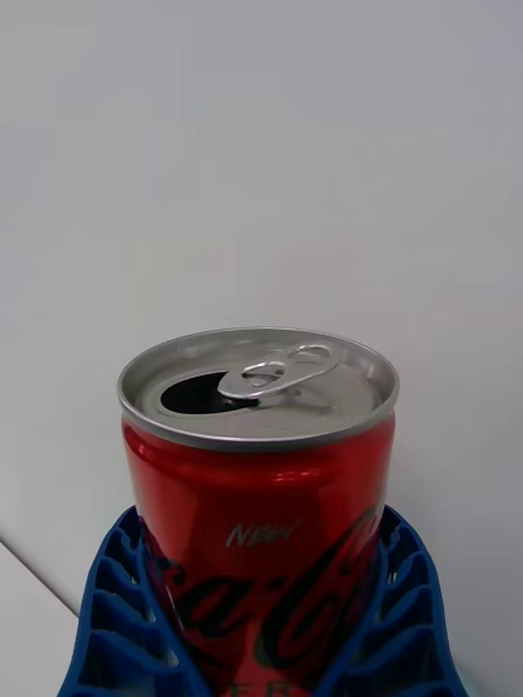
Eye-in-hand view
Question: Give me the difference in range between the spot at pixel (x=105, y=322) and the spot at pixel (x=422, y=151), the first being farther.
Answer: 118 mm

Question: Give me the difference in range between the spot at pixel (x=49, y=413) and the spot at pixel (x=508, y=265), the first being farther.
Answer: 194 mm

Question: distance camera the spot at pixel (x=314, y=106)
Answer: 160 mm

Question: Find the depth of the spot at pixel (x=216, y=4).
Answer: 166 mm

Question: How far from the camera would you say the spot at pixel (x=404, y=453) is?
Answer: 183 mm

Question: Please give distance of the spot at pixel (x=105, y=322) from the spot at pixel (x=422, y=151).
Answer: 189 mm

